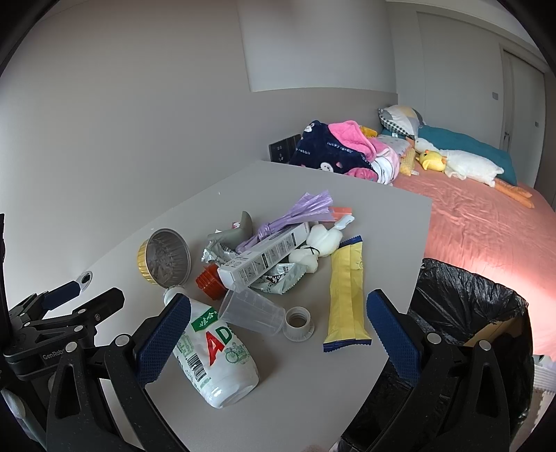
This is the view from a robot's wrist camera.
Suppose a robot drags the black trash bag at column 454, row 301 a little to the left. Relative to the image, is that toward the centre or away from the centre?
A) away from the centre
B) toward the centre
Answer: B
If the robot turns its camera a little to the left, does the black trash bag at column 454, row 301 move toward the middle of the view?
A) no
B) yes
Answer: A
